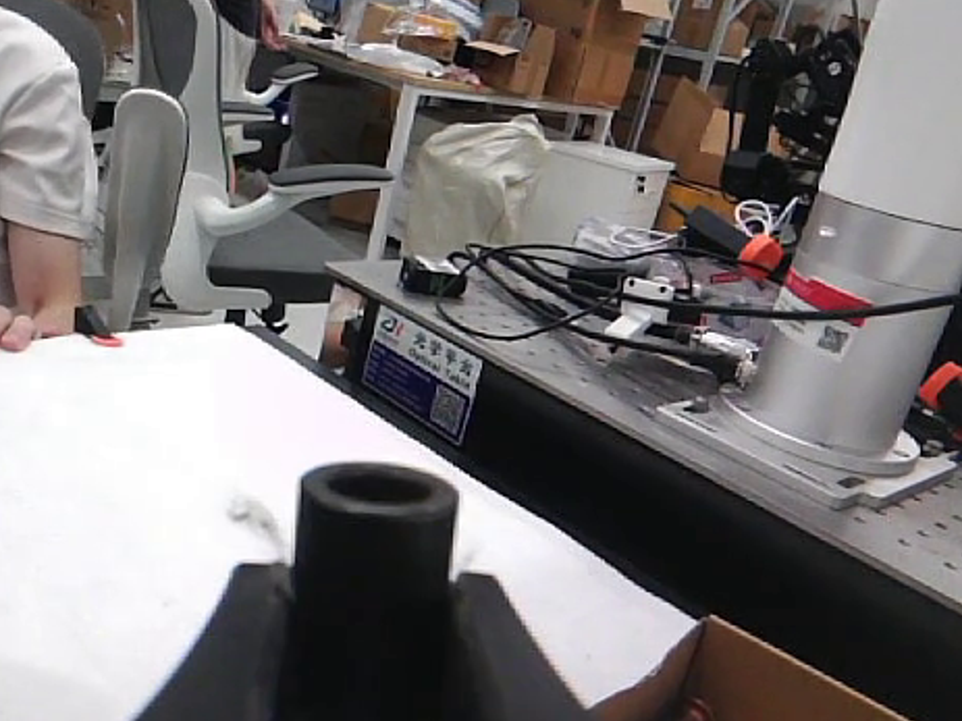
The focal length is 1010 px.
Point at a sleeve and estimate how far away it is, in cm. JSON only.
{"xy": [44, 146], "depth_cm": 89.4}
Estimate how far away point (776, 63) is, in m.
1.07
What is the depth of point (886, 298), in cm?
58.2
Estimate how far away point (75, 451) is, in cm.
57.7
